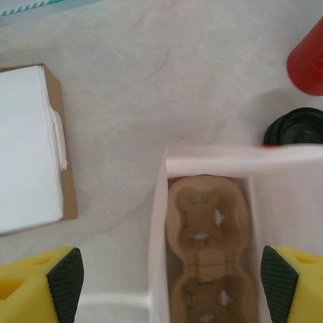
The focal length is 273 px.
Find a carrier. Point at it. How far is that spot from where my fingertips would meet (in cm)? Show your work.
Where the fingertips would meet: pixel (172, 260), depth ≈ 9.3 cm
Carrier: pixel (207, 227), depth ≈ 37.3 cm
Ahead = object depth - fingertip depth = 37.3 - 9.3 = 28.0 cm
Right of the fingertips ≈ 5.2 cm
Down from the fingertips ≈ 6.0 cm
Straight-line distance = √(ahead² + right² + down²) = √(28.0² + 5.2² + 6.0²) = 29.1 cm
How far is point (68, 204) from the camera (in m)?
0.34
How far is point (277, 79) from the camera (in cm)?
42.2
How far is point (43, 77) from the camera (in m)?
0.35
